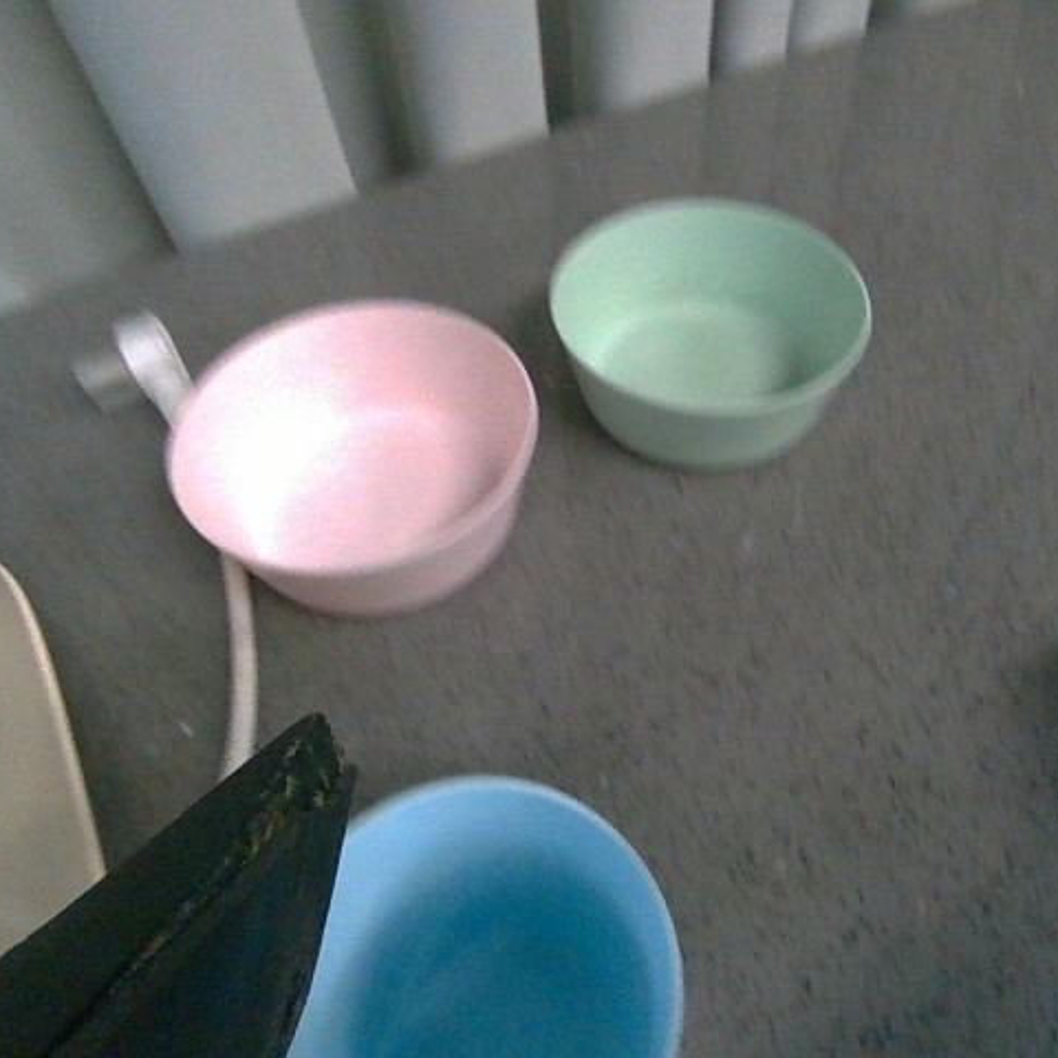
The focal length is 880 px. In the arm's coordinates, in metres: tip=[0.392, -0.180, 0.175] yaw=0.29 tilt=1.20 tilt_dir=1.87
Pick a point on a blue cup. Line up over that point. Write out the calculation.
Blue cup: pixel (508, 959)
Where the gripper would land: (653, 932)
Error right in the picture ≈ -0.034 m
Error up in the picture ≈ 0.009 m (as if seen from straight overhead; perspective puts the point's pixel below the landing spot)
Picture right, in the arm's axes = (cos(yaw), sin(yaw)) = (cos(0.29), sin(0.29)) = (0.958, 0.286)
Picture up, in the arm's axes = (-sin(yaw), cos(yaw)) = (-0.286, 0.958)
Move = error right * picture right + error up * picture up = -0.034 * (0.958, 0.286) + 0.009 * (-0.286, 0.958) = (-0.035, -0.001) m
New position = tip + move = (0.392, -0.180) + (-0.035, -0.001) = (0.357, -0.181) m
Distance to move = sqrt((-0.035)^2 + (-0.001)^2) = 0.035 m
Already lined up (within 0.02 m)? 0.035 >= 0.02, so no
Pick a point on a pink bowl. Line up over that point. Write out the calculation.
Pink bowl: pixel (351, 450)
Where the gripper would land: (653, 932)
Error right in the picture ≈ -0.110 m
Error up in the picture ≈ 0.194 m
Picture right, in the arm's axes = (cos(yaw), sin(yaw)) = (cos(0.29), sin(0.29)) = (0.958, 0.286)
Picture up, in the arm's axes = (-sin(yaw), cos(yaw)) = (-0.286, 0.958)
Move = error right * picture right + error up * picture up = -0.110 * (0.958, 0.286) + 0.194 * (-0.286, 0.958) = (-0.161, 0.154) m
New position = tip + move = (0.392, -0.180) + (-0.161, 0.154) = (0.231, -0.026) m
Distance to move = sqrt((-0.161)^2 + 0.154^2) = 0.223 m
Already lined up (within 0.02 m)? 0.223 >= 0.02, so no
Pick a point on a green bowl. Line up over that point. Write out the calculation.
Green bowl: pixel (713, 320)
Where the gripper would land: (653, 932)
Error right in the picture ≈ 0.035 m
Error up in the picture ≈ 0.274 m
Picture right, in the arm's axes = (cos(yaw), sin(yaw)) = (cos(0.29), sin(0.29)) = (0.958, 0.286)
Picture up, in the arm's axes = (-sin(yaw), cos(yaw)) = (-0.286, 0.958)
Move = error right * picture right + error up * picture up = 0.035 * (0.958, 0.286) + 0.274 * (-0.286, 0.958) = (-0.045, 0.273) m
New position = tip + move = (0.392, -0.180) + (-0.045, 0.273) = (0.347, 0.093) m
Distance to move = sqrt((-0.045)^2 + 0.273^2) = 0.277 m
Already lined up (within 0.02 m)? 0.277 >= 0.02, so no
